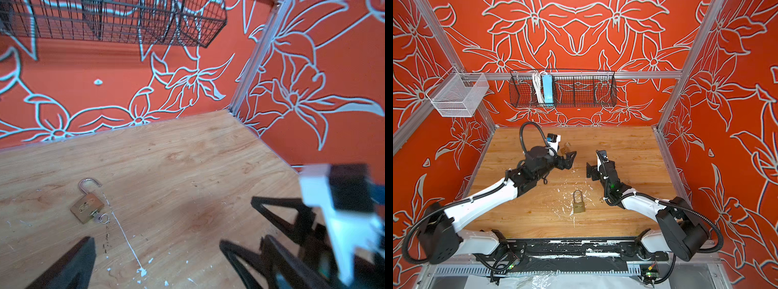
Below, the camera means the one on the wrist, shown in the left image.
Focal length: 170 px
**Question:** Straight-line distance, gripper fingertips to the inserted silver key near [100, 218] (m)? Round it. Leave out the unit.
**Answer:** 0.30

